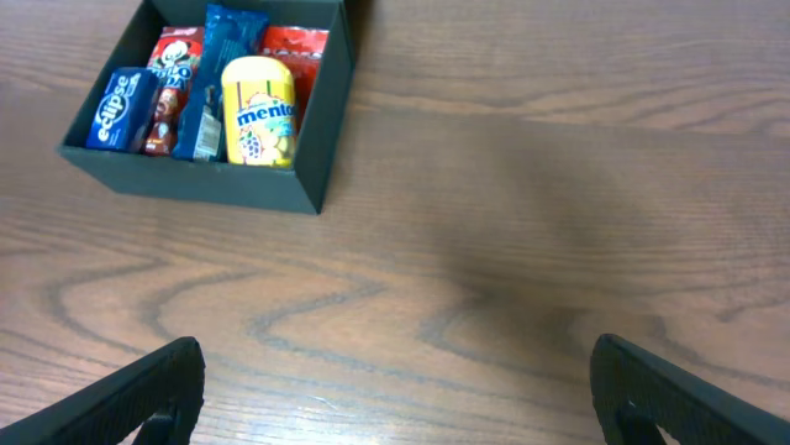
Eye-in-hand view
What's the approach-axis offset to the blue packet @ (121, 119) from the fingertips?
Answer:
10.1 inches.
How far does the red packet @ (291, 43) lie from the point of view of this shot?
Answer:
15.1 inches.
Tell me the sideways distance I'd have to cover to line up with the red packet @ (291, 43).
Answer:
3.9 inches left.
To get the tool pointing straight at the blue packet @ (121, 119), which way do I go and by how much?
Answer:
8.8 inches left, 0.5 inches up.
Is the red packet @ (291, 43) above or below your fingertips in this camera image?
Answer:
Above.
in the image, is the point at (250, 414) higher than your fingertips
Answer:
No.
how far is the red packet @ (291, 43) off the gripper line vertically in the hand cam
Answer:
2.6 inches up.
